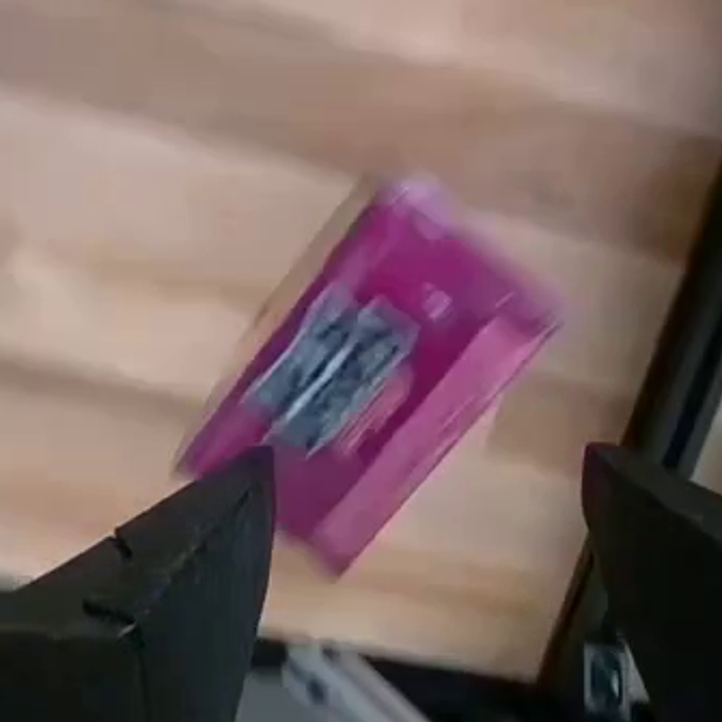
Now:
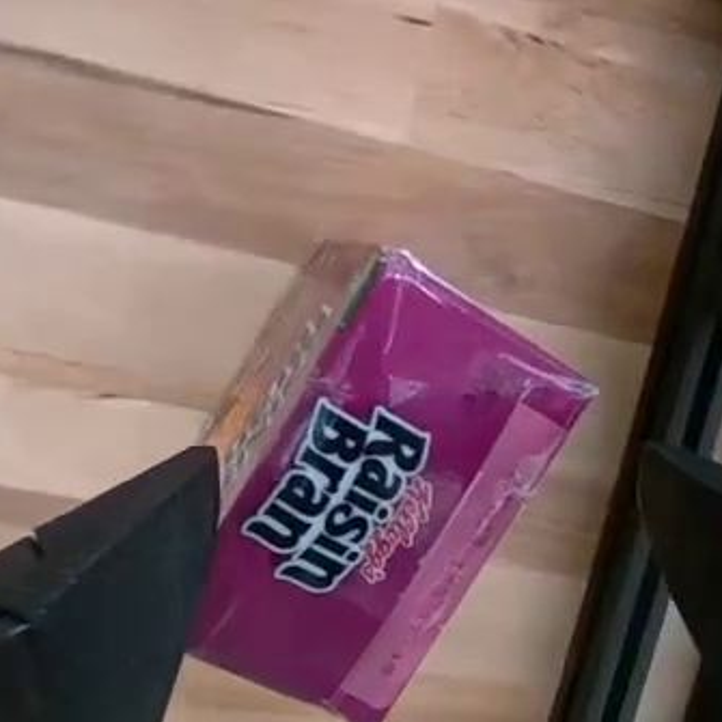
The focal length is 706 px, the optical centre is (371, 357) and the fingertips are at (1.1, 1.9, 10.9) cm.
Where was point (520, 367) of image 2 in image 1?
[495, 292]
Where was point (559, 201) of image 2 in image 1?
[597, 120]
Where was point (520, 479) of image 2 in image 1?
[484, 387]
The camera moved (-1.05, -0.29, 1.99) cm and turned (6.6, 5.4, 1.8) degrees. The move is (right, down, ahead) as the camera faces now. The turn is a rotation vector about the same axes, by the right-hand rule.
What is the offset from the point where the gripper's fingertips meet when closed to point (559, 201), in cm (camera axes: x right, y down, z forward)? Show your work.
Match in image 1: (597, 120)
Lens distortion: small
With the camera's turn undone = (597, 120) rotated by (-6.6, -5.4, -1.8) degrees = (514, 207)
Disparity in x = 514 - 559 = -45 px
Pixels from centre = 514 - 371 = 143 px
Depth = (focal length · move right - pixels from centre · move ahead) / disparity = (706 · (-1.05) - 143 · 1.99) / (-45) = (-741.3 - 284.57) / (-45) = -1025.87 / (-45) = 22.8 cm
Right of the camera = (x - centre x) · depth / focal length = (559 - 371) · 22.8 / 706 = 6.1 cm
Down from the camera = (y - centre y) · depth / focal length = (201 - 357) · 22.8 / 706 = -5.0 cm
Offset = (right, down, depth) - fingertips = (6.1, -5.0, 22.8) - (1.1, 1.9, 10.9) = (5.0, -6.9, 11.9) cm
Would the fingertips close on that exact spot? no
